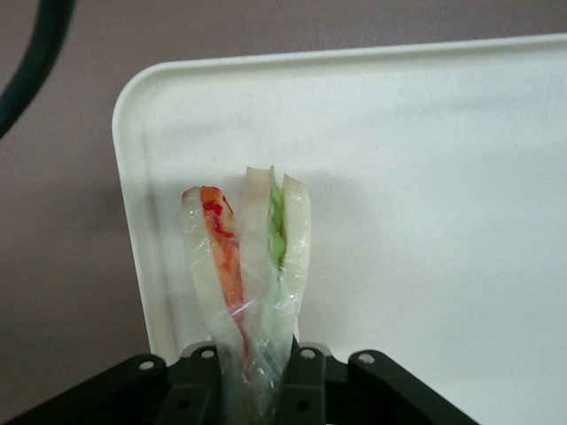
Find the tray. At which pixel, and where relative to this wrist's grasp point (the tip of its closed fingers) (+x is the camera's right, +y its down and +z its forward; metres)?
[424, 177], offset (0.089, -0.074, 0.026)

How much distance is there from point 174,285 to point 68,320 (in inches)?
2.97

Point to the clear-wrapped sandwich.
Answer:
[252,256]

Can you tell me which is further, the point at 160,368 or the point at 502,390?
the point at 502,390

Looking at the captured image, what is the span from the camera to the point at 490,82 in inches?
7.04

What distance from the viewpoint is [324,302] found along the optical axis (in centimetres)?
20.6

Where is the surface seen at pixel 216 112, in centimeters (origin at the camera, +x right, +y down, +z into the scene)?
(-3.7, -5.6, 18.2)

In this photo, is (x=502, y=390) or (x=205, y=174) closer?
(x=205, y=174)

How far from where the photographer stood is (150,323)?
0.202 meters

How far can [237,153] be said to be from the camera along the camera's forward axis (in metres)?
0.187

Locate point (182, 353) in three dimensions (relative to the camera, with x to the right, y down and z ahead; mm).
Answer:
(-35, 47, 118)

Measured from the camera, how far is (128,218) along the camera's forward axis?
186mm

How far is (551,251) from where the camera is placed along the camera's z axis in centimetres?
19.9

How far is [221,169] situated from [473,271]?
0.158 metres

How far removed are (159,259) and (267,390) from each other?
0.117 meters

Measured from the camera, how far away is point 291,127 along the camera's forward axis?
184 mm

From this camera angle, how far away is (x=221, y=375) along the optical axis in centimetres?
11.3

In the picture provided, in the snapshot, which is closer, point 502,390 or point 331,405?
point 331,405

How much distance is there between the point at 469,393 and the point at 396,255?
108 millimetres
